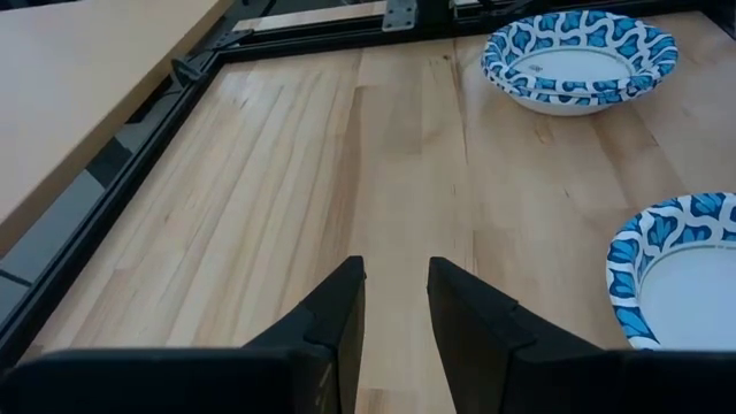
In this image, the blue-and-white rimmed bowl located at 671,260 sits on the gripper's right.
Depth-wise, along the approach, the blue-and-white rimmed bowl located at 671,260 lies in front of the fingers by 15 cm.
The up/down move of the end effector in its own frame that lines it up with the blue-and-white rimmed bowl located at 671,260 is 7 cm down.
